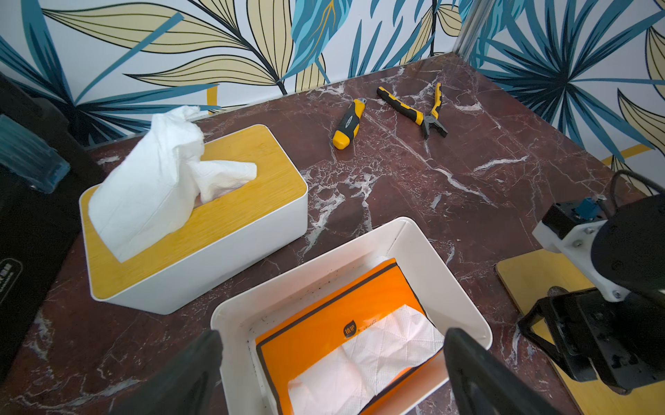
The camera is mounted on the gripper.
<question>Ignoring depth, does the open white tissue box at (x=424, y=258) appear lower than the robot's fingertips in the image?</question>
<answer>no</answer>
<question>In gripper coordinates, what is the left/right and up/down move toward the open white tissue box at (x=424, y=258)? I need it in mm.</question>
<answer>right 101 millimetres and down 73 millimetres</answer>
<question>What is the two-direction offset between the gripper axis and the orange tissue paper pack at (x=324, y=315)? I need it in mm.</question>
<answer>left 7 millimetres and down 90 millimetres</answer>
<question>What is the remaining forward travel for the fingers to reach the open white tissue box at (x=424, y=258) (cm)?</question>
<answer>13.9 centimetres</answer>
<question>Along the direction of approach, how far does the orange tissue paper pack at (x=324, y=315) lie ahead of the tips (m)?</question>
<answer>0.084 metres</answer>
